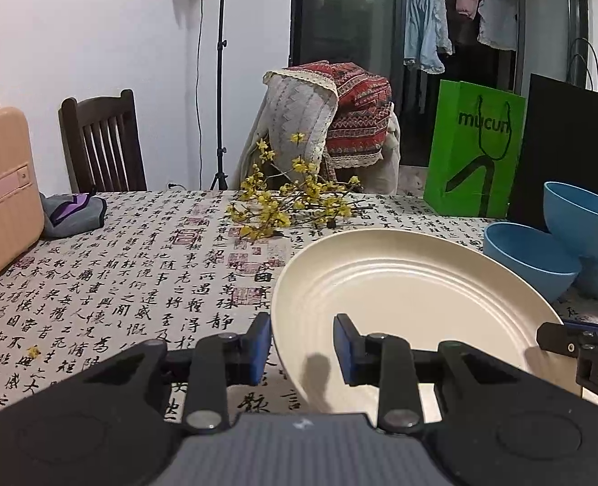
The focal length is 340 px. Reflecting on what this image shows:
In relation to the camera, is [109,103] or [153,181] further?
[153,181]

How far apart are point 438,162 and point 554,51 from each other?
7.945 ft

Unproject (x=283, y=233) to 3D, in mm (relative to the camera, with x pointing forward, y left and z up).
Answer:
(543, 25, 15)

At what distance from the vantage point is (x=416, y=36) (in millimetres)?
2234

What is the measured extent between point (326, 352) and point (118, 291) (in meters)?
0.31

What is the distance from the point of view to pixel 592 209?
14.90 inches

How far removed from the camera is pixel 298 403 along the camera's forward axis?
0.840 ft

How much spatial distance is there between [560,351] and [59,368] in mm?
412

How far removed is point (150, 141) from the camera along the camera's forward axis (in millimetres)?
1335

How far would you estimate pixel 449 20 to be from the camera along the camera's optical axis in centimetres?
215.2

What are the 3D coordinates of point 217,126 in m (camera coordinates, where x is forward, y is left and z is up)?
(1.703, 0.437, 0.622)

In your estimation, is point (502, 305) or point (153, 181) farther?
point (153, 181)

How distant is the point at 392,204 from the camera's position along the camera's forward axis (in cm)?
68.5

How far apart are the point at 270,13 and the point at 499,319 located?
1.93 m

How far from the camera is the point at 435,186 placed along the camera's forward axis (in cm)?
66.4

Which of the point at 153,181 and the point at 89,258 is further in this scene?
the point at 153,181

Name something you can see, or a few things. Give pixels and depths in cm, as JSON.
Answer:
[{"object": "tilted bowl", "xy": [583, 217], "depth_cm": 30.4}, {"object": "tabletop", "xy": [126, 290], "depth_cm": 37.9}]

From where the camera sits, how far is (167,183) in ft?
5.21
